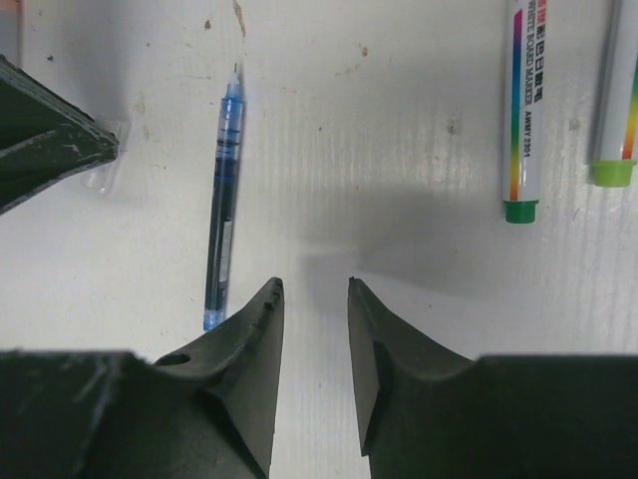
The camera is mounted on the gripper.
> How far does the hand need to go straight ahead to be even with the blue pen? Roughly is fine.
0.07 m
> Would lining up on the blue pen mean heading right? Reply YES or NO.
NO
